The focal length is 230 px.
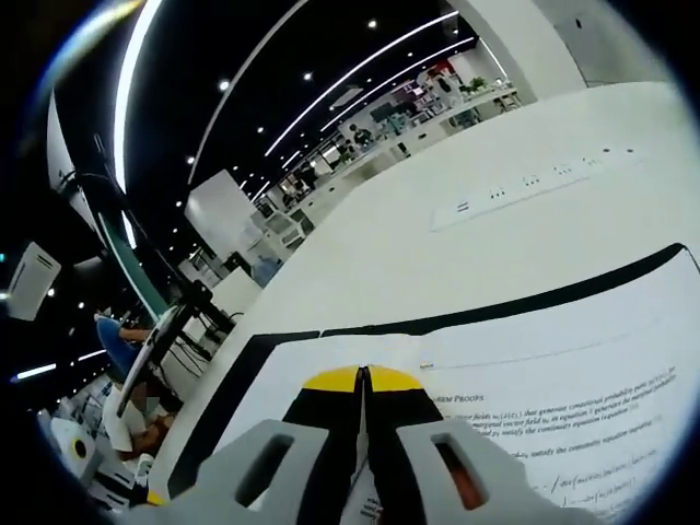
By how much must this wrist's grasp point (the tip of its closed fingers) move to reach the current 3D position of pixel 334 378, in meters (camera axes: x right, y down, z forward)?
(-0.015, -0.013, -0.033)

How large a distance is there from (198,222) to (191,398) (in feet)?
15.335

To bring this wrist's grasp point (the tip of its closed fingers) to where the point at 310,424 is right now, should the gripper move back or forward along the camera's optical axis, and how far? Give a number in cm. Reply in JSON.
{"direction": "back", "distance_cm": 6.5}

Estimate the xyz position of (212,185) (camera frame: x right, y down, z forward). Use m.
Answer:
(-2.944, -1.658, 3.775)

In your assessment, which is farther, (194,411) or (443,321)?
(194,411)

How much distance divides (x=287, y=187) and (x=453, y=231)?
5257mm

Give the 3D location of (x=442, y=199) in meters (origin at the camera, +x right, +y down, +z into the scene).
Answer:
(0.113, -0.092, 0.289)

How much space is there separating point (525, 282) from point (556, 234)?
5.1 cm

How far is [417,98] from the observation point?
3.619 metres

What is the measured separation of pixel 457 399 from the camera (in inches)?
3.41

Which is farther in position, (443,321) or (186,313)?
(186,313)

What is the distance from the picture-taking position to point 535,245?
0.420 ft

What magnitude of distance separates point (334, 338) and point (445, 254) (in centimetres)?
12.3

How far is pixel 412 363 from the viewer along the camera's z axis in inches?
4.68

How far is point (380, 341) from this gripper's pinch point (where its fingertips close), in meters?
0.031

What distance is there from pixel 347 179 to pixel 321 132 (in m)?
3.573

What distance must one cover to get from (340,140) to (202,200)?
3378 mm

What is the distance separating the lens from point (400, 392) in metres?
0.081

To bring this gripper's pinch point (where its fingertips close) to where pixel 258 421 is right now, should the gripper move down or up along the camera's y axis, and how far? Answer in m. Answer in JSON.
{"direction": "down", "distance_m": 0.075}

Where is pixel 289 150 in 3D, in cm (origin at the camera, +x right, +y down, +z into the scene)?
(-170.6, -287.8, 498.0)

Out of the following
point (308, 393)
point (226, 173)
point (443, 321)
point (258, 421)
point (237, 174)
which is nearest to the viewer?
point (308, 393)

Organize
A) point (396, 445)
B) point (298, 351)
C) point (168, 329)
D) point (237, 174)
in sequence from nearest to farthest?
1. point (396, 445)
2. point (298, 351)
3. point (168, 329)
4. point (237, 174)

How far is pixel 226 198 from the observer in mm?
3893

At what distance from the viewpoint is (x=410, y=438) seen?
0.051 metres

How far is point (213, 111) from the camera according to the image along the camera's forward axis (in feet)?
7.215

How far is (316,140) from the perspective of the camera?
16.509ft

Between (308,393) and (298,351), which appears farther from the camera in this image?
(298,351)
